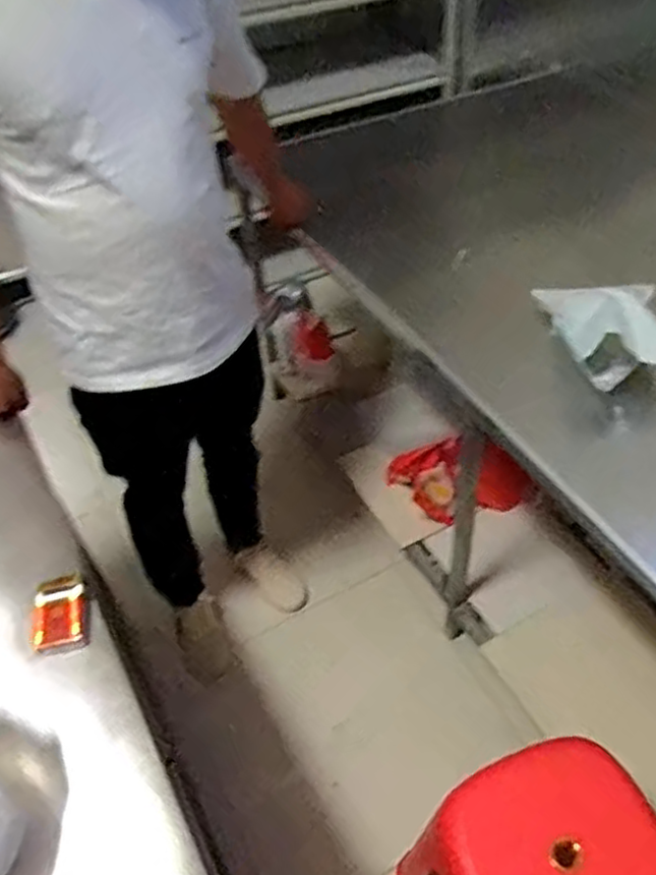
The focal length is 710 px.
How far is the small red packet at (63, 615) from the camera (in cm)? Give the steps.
Edges: (60, 577), (60, 652)
Real span ~ 9.4 cm
Apparent span = 652 - 577 = 75 px
Depth = focal length * real span / apparent span = 710 * 9.4 / 75 = 89.0 cm
